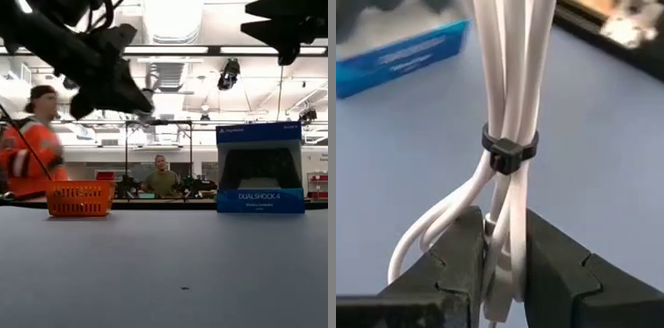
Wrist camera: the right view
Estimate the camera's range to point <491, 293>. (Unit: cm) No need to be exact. About 9 centimetres.
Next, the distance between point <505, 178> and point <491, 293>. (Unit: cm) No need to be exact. About 3 centimetres.
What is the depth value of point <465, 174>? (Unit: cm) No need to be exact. About 34 centimetres.
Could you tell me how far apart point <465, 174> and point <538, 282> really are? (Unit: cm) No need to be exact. About 26 centimetres.
